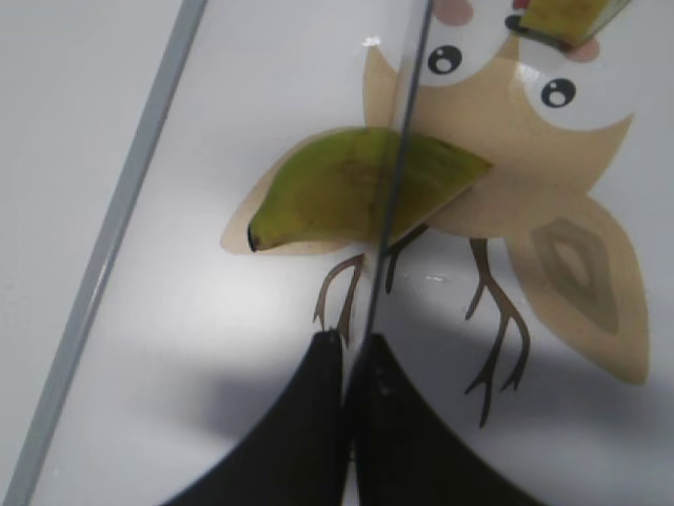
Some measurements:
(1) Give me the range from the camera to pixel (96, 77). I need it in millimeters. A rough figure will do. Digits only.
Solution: 177
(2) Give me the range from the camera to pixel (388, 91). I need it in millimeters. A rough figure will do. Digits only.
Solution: 171
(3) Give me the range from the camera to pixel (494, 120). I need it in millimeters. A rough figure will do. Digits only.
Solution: 169
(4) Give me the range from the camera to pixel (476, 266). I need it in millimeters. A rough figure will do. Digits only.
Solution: 167
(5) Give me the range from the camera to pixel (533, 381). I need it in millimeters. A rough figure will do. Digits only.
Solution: 165
